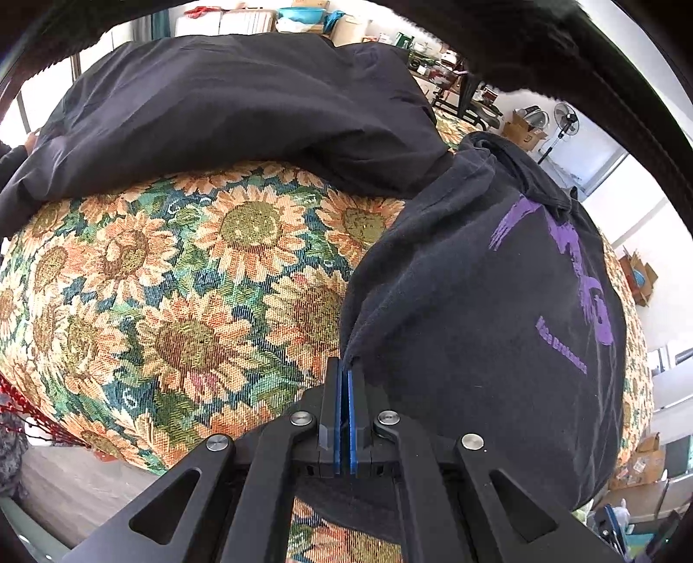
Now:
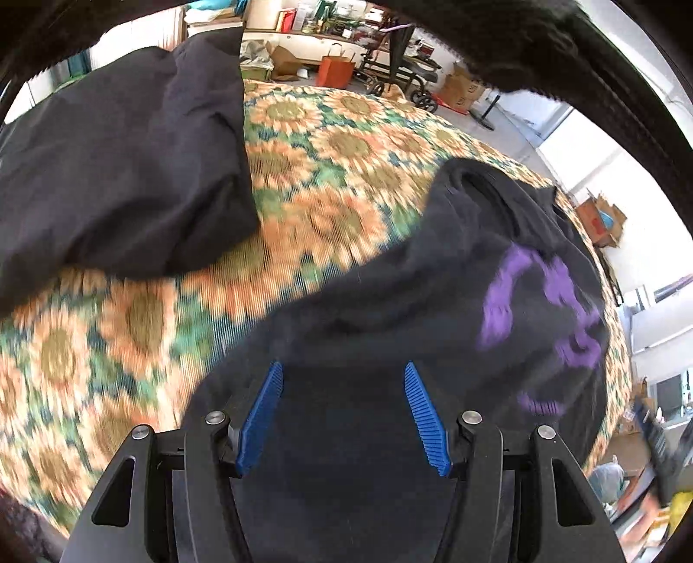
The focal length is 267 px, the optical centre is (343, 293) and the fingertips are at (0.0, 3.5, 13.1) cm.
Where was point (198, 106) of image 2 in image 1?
[398, 97]
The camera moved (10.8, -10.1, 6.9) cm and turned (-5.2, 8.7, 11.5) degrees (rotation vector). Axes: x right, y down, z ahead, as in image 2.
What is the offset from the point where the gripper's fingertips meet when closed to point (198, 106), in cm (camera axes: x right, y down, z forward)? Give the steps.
Same point in image 1: (398, 97)
Lens distortion: too large to triangulate
Depth by eye ~ 17.0 cm
Right of the camera ~ -13.3 cm
Down from the camera ~ -17.0 cm
Offset = (right, down, depth) - fingertips = (-13.3, -17.0, 17.0) - (0.0, 3.5, 13.1) = (-13.3, -20.5, 3.9) cm
Is that point where the fingertips would close? no
